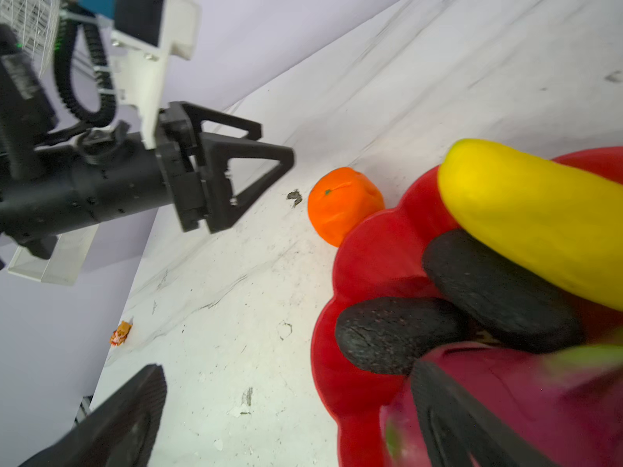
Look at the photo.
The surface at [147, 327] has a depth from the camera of 521 mm.
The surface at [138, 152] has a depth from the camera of 176 mm.
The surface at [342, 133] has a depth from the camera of 366 mm.
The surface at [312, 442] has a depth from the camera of 255 mm.
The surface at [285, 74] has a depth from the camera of 510 mm.
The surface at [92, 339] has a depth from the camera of 609 mm.
